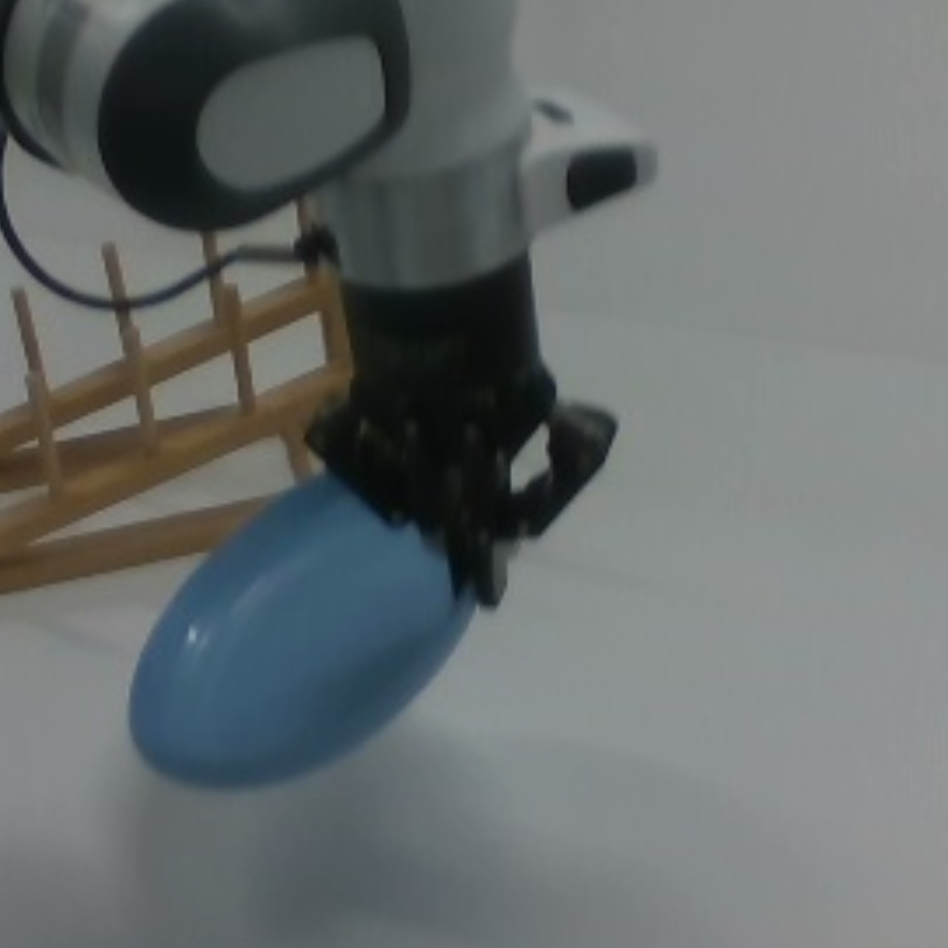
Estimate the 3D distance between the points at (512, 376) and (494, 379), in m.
0.009
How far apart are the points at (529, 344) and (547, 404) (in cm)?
2.7
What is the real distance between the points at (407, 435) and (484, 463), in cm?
3.2
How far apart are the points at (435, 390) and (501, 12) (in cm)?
14.9
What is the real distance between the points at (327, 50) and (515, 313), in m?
0.161
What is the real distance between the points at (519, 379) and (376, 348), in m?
0.059
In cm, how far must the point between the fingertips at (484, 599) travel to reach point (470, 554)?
2.8
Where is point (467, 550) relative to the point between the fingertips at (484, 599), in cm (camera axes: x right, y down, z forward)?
-1.0, -2.3, -2.3
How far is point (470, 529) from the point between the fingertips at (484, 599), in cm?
4.9
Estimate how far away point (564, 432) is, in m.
0.833
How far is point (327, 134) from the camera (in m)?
0.694
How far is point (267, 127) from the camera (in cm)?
68.4
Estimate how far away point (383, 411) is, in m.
0.851
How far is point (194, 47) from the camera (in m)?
0.666
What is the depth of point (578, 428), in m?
0.831
